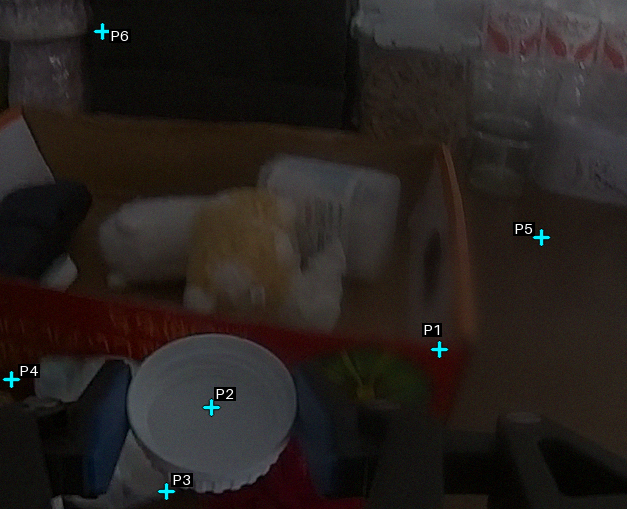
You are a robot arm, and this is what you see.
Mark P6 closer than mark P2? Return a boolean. false
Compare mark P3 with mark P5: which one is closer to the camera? mark P3
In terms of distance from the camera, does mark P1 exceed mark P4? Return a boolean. false
